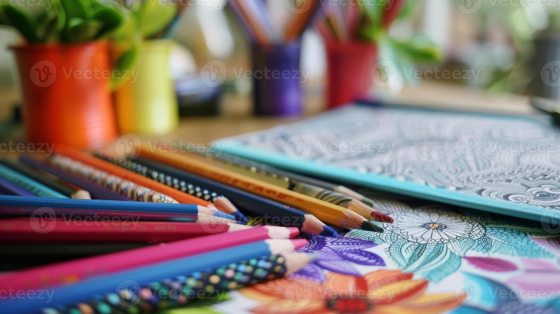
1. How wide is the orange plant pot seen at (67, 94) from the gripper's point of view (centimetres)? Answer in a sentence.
To grasp the orange plant pot seen at (67, 94), the gripper must open about 8.0 centimetres.
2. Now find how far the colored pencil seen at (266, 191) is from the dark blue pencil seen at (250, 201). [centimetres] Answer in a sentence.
The dark blue pencil seen at (250, 201) and the colored pencil seen at (266, 191) are 1.3 centimetres apart.
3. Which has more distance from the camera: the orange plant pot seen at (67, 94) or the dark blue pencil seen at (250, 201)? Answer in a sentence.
Of the dark blue pencil seen at (250, 201) and the orange plant pot seen at (67, 94), the one with the larger depth is the orange plant pot.
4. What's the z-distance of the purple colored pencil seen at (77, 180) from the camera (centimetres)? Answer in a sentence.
The range from the camera to the purple colored pencil seen at (77, 180) is 36.4 centimetres.
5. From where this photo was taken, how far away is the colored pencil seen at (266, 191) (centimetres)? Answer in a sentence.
From where the picture was taken, the colored pencil seen at (266, 191) is about 34.0 centimetres away.
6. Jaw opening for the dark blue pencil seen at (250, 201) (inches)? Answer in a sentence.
The breadth of the dark blue pencil seen at (250, 201) is about 0.3 inches.
